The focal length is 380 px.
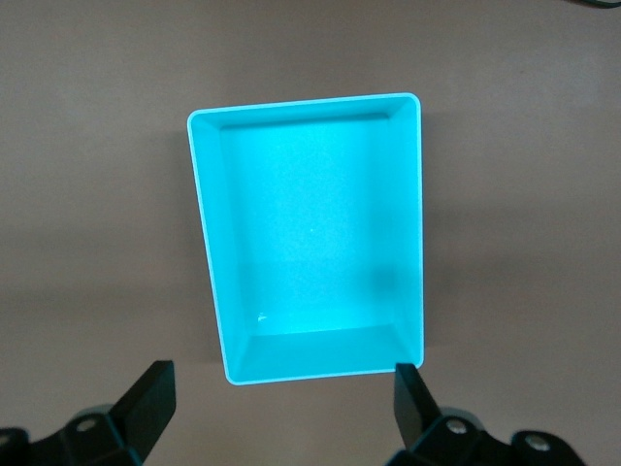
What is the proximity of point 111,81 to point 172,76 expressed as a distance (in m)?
0.067

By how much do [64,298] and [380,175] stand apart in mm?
417

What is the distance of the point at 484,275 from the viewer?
1.535ft

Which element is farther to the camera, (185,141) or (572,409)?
(572,409)

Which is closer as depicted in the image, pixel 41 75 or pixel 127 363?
pixel 41 75

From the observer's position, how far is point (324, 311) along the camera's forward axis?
0.475 meters

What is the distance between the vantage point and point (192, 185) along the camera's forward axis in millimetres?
438

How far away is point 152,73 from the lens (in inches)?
16.03

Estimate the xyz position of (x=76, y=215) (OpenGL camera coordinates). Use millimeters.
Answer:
(-280, 23, -440)

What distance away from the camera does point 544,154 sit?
1.426 ft

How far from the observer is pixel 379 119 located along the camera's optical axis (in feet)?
1.384

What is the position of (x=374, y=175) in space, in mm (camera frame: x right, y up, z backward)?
(71, 69, -437)

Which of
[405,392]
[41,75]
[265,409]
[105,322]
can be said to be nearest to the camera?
[405,392]

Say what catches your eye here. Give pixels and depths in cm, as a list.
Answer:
- turquoise bin (417, 214): 36.9 cm

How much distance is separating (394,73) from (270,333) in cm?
34.3

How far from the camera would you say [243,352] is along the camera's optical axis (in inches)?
17.20

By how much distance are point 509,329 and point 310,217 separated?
298 millimetres

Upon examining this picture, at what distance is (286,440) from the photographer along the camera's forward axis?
20.31 inches
